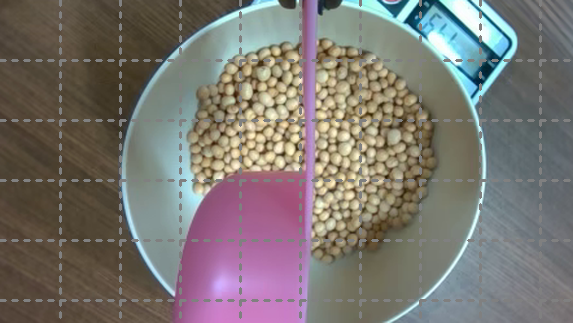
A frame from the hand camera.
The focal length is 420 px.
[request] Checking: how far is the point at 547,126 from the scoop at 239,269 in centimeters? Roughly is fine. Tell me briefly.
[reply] Estimated: 28 cm.
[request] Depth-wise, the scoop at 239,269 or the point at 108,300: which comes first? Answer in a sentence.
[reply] It looks like the scoop at 239,269 is nearer.
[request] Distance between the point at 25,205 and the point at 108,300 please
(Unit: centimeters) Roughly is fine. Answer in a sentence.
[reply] I'd say 9 cm.
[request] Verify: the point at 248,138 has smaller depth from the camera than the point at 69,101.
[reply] yes
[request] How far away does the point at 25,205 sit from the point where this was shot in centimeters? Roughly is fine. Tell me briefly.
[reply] Roughly 30 cm from the viewpoint.
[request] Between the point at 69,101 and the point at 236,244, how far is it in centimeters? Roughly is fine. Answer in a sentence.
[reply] It comes to 22 cm.
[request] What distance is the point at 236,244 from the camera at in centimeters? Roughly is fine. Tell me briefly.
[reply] 11 cm from the camera.
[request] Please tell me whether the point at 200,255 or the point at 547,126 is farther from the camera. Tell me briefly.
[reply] The point at 547,126, I'd say.
